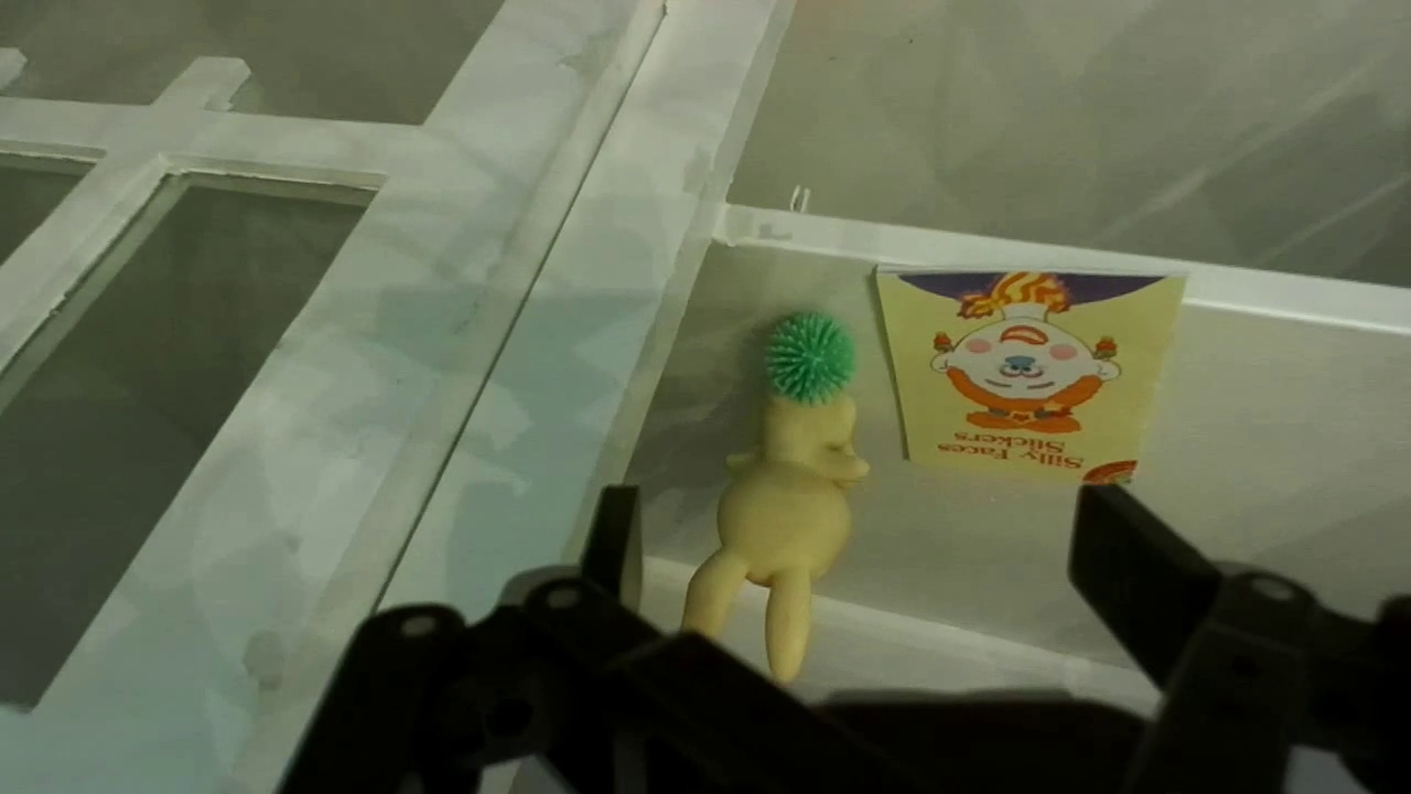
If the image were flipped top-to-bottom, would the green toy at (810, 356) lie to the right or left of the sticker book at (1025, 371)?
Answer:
left
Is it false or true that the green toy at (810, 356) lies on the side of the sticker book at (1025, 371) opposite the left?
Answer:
false
